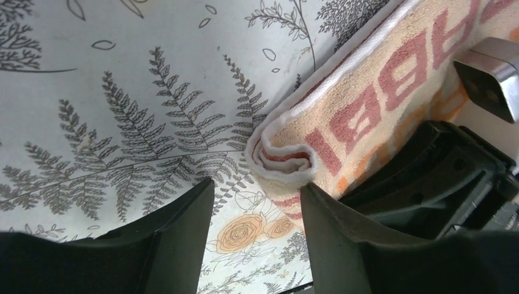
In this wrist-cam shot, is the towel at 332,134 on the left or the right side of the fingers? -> Right.
